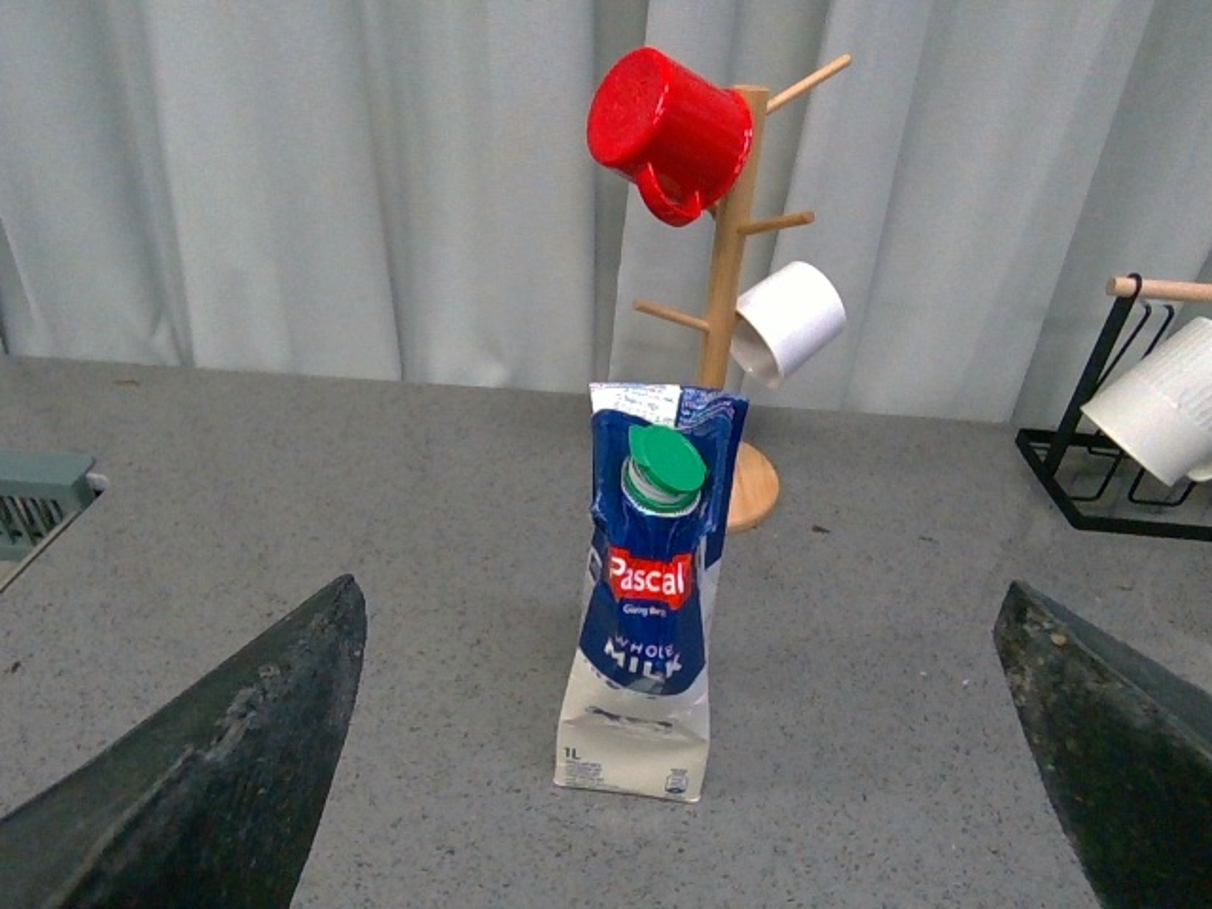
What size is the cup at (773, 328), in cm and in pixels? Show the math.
True span ≈ 8.4 cm
Endpoints: (736, 361), (828, 281)
Span in pixels = √((828 - 736)² + (361 - 281)²) = 122 px
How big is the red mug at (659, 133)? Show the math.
True span ≈ 9.2 cm
Endpoints: (594, 100), (738, 175)
Span in pixels = √((738 - 594)² + (175 - 100)²) = 162 px
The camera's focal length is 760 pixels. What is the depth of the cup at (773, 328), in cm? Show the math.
Distance = focal length × true span / span in pixels = 760 × 8.4 / 122 = 52.3 cm
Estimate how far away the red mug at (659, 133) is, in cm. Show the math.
Distance = focal length × true span / span in pixels = 760 × 9.2 / 162 = 43.2 cm
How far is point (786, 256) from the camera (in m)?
0.622
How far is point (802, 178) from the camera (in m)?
0.579
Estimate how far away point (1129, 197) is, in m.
0.615
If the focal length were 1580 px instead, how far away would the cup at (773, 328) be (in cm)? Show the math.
Distance = focal length × true span / span in pixels = 1580 × 8.4 / 122 = 108.8 cm
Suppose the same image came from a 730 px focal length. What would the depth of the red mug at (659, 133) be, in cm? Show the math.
Distance = focal length × true span / span in pixels = 730 × 9.2 / 162 = 41.5 cm
